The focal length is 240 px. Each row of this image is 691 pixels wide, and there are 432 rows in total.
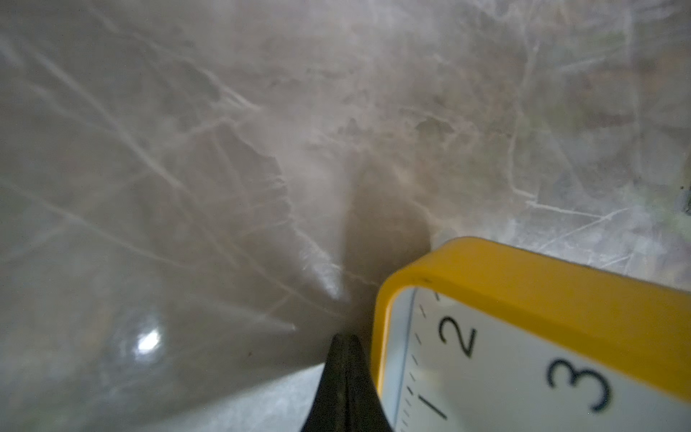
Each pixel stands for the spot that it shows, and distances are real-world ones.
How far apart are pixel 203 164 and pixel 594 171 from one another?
0.204 meters

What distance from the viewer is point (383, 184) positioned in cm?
9.0

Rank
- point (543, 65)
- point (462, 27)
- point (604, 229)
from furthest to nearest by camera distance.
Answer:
point (604, 229), point (543, 65), point (462, 27)

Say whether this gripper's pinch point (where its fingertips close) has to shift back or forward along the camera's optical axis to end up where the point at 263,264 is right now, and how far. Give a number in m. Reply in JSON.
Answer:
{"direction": "back", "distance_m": 0.017}

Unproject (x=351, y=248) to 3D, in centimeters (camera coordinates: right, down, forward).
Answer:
(0.3, 1.2, 9.0)

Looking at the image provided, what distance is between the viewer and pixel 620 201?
166 millimetres

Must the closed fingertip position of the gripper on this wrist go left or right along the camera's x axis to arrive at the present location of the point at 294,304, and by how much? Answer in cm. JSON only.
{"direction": "left", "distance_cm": 1.8}

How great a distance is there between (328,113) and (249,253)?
0.048 meters

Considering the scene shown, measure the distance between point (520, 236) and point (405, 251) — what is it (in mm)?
75

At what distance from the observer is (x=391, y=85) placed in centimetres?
8.3

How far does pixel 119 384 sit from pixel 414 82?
12.8 centimetres

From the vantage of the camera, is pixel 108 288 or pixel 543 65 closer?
pixel 108 288

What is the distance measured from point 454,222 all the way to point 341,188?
0.057 meters

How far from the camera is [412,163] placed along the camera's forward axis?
0.304ft

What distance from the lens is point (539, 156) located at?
0.399ft

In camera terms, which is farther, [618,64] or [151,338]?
[618,64]

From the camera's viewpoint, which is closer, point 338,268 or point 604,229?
point 338,268

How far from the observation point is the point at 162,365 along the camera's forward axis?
7.3cm

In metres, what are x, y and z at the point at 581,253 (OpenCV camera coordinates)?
(0.157, 0.025, 0.160)

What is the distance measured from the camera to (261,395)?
0.089 metres

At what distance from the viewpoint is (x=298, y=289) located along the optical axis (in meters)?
0.086

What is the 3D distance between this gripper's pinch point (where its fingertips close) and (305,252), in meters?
0.042

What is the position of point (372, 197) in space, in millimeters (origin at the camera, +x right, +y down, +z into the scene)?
(10, -6, 89)

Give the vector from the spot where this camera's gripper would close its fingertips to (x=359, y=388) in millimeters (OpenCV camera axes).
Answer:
(4, -5, -28)

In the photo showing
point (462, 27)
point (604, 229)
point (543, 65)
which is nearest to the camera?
point (462, 27)

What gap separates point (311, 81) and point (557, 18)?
11.7 centimetres

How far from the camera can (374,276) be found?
0.097m
